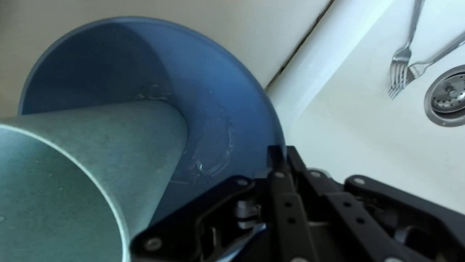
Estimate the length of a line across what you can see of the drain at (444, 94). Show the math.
True span ≈ 10.0 cm
Endpoints: (444, 72), (444, 126)
Span in pixels = 126 - 72 = 54 px
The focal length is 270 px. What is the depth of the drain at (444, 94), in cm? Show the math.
Depth = focal length × true span / span in pixels = 270 × 10.0 / 54 = 50.0 cm
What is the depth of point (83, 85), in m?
0.180
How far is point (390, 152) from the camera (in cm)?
50.9
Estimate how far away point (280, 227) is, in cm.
8.4
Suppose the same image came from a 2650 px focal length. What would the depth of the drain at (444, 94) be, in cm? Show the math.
Depth = focal length × true span / span in pixels = 2650 × 10.0 / 54 = 490.7 cm
